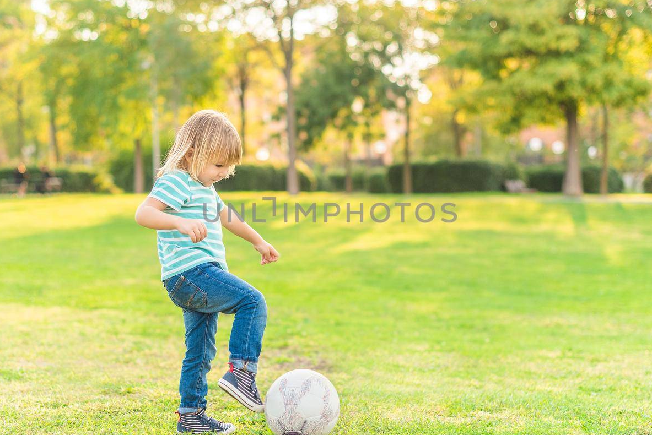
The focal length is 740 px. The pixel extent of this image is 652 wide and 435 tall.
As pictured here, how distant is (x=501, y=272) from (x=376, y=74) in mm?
26295

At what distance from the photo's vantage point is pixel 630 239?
1782 cm

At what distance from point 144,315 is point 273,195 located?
2363cm

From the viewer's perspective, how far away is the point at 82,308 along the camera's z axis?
973cm

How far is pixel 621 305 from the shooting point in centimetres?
1017

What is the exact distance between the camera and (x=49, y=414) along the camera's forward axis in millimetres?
4760

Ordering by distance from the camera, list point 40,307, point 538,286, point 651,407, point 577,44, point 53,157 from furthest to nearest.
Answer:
point 53,157
point 577,44
point 538,286
point 40,307
point 651,407

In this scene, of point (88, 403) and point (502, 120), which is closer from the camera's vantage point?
point (88, 403)

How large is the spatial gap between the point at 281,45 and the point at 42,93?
1658 centimetres

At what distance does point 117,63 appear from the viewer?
37.9 metres

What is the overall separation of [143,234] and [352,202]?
11.2 m

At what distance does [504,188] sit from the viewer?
134 ft

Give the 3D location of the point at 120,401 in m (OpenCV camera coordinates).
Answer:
(-1.41, 1.27, 5.11)

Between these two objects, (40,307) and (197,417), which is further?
(40,307)

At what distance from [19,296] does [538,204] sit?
20.1m

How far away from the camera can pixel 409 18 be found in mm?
34457

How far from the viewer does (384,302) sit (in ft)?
34.7

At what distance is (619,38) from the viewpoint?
27.9m

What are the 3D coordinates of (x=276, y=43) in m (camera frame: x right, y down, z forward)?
(-2.67, -9.47, 40.35)

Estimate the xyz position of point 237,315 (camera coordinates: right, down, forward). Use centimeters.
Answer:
(-51, 56, 428)

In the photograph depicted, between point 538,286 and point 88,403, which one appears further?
point 538,286

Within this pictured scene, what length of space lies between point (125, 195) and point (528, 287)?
31064mm

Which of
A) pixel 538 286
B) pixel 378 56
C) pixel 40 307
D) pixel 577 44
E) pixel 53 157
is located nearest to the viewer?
pixel 40 307
